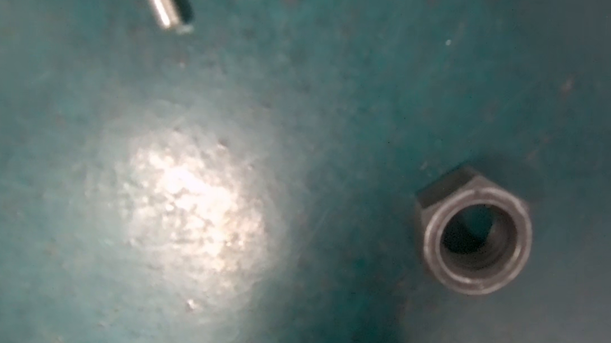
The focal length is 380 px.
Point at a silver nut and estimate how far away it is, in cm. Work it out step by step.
Position in the image: (473, 258)
Endpoints: (416, 200), (522, 267)
Apparent size = sqrt((522 - 416)**2 + (267 - 200)**2) = 125 px
Physical size ~ 2.4 cm
Distance from the camera = focal length * physical size / apparent size = 380 * 2.4 / 125 = 7.3 cm
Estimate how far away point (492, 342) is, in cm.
8.9
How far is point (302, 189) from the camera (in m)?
0.080
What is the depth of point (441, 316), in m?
0.087
